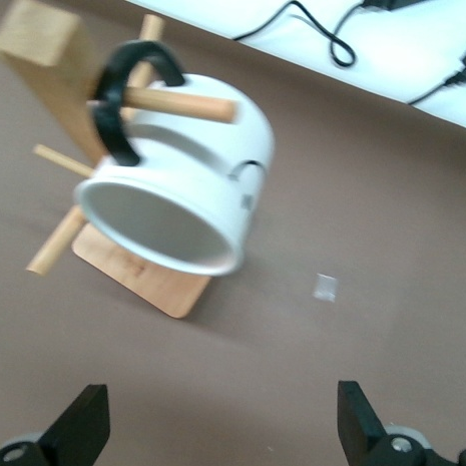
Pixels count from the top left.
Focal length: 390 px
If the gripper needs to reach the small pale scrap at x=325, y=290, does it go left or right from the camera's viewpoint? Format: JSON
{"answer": "right"}
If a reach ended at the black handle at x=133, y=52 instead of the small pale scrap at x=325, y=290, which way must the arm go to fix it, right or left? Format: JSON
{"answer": "right"}
